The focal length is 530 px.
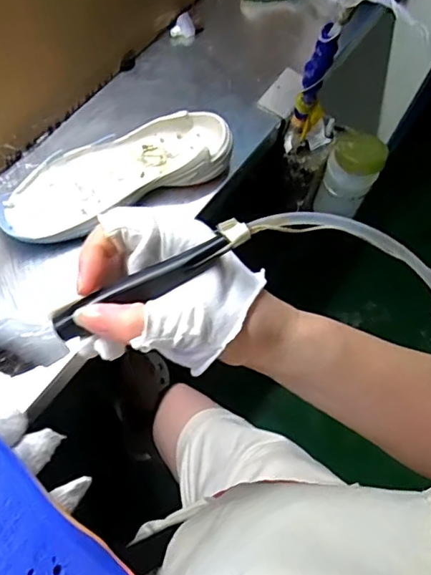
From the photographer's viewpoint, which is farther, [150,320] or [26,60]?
[26,60]

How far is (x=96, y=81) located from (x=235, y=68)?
0.197m

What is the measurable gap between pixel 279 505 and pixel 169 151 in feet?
1.578

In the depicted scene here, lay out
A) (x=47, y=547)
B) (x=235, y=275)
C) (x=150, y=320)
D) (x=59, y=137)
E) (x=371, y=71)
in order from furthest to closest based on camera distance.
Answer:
1. (x=371, y=71)
2. (x=59, y=137)
3. (x=47, y=547)
4. (x=235, y=275)
5. (x=150, y=320)

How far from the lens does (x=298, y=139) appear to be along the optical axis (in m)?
0.751

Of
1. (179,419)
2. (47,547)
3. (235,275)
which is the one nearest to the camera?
(235,275)

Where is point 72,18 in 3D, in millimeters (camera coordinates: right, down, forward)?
(-170, -320, 646)

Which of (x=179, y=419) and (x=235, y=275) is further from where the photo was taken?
(x=179, y=419)

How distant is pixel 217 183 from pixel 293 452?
0.339m

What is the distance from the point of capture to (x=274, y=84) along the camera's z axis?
0.760m

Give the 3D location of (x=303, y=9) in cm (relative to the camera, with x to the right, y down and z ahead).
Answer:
(14.5, -46.0, 90.5)

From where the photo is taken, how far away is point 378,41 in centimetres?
102.1

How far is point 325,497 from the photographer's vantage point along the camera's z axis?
0.273 metres

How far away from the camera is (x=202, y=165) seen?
63.6 cm

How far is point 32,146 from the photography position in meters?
0.659

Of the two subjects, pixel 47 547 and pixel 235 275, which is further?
pixel 47 547

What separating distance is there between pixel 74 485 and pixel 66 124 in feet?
1.601

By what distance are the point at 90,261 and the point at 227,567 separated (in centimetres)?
16.3

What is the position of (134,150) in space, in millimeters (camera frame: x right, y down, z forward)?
(-98, -166, 654)

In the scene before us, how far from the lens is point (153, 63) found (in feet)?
2.488

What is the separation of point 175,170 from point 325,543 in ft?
1.580

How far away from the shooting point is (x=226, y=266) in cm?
28.6

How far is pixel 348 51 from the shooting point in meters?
0.852
